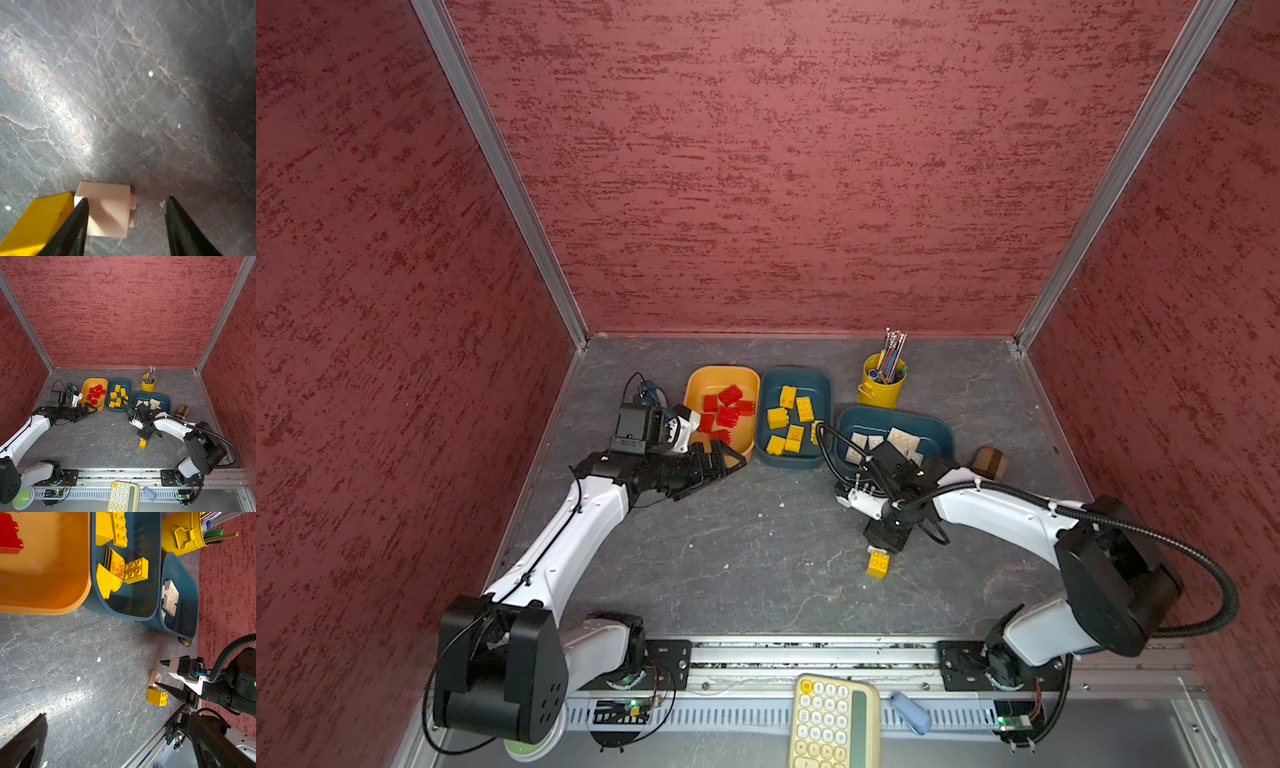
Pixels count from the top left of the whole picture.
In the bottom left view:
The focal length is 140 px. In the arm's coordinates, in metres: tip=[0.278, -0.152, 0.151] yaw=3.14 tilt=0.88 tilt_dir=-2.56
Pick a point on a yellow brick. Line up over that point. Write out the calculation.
Yellow brick: pixel (157, 699)
Spot straight below the gripper: (40, 677)
Offset right in the picture ≈ 0.266 m
Offset up in the picture ≈ -0.101 m
Picture right, in the arm's axes = (cos(yaw), sin(yaw)) = (cos(3.14), sin(3.14)) = (-1.000, 0.002)
Picture up, in the arm's axes = (-sin(yaw), cos(yaw)) = (-0.002, -1.000)
Move = offset right × picture right + offset up × picture up = 0.266 × (-1.000, 0.002) + (-0.101) × (-0.002, -1.000) = (-0.266, 0.102) m
Goal = tip + move = (0.278, -0.152) + (-0.266, 0.102) = (0.012, -0.050) m
Length of the move = √((-0.266)² + 0.102²) = 0.285 m
Lined up to begin with (within 0.02 m)? 0.285 ≥ 0.02, so no
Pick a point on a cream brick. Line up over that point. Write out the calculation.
Cream brick: pixel (154, 678)
Spot straight below the gripper: (40, 677)
Offset right in the picture ≈ 0.277 m
Offset up in the picture ≈ -0.054 m
Picture right, in the arm's axes = (cos(yaw), sin(yaw)) = (cos(3.14), sin(3.14)) = (-1.000, 0.002)
Picture up, in the arm's axes = (-sin(yaw), cos(yaw)) = (-0.002, -1.000)
Move = offset right × picture right + offset up × picture up = 0.277 × (-1.000, 0.002) + (-0.054) × (-0.002, -1.000) = (-0.277, 0.055) m
Goal = tip + move = (0.278, -0.152) + (-0.277, 0.055) = (0.001, -0.097) m
Length of the move = √((-0.277)² + 0.055²) = 0.282 m
Lined up to begin with (within 0.02 m)? 0.282 ≥ 0.02, so no
